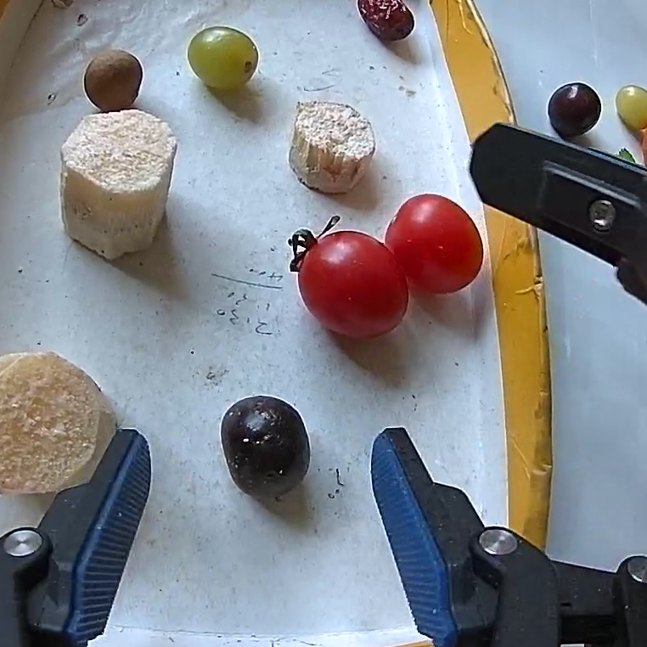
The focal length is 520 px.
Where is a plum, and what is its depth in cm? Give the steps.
Position in the image: (265, 446)
Edge pixels: (250, 397), (281, 495)
Span in the image = √((281 - 250)² + (495 - 397)²) = 103 px
True span ≈ 2.8 cm
Distance = focal length · true span / span in the image = 520 · 2.8 / 103 = 14.1 cm
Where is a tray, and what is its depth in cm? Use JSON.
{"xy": [528, 344], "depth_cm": 14.0}
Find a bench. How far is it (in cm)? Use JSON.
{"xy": [609, 30], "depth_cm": 24.5}
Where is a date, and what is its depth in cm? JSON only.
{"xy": [385, 13], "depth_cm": 19.6}
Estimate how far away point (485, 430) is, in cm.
15.6
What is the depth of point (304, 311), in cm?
16.4
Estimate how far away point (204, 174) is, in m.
0.176
